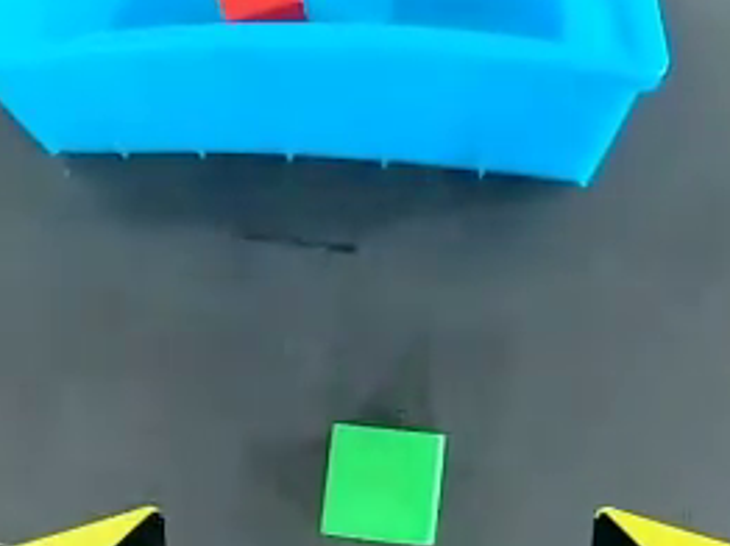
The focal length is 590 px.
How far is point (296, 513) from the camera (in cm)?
16.8
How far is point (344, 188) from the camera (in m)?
0.20
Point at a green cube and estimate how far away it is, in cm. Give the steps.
Position in the image: (385, 472)
Endpoints: (326, 478), (439, 491)
Apparent size = sqrt((439 - 326)**2 + (491 - 478)**2) = 114 px
Physical size ~ 2.9 cm
Distance = focal length * physical size / apparent size = 590 * 2.9 / 114 = 15.0 cm
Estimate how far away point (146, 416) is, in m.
0.18
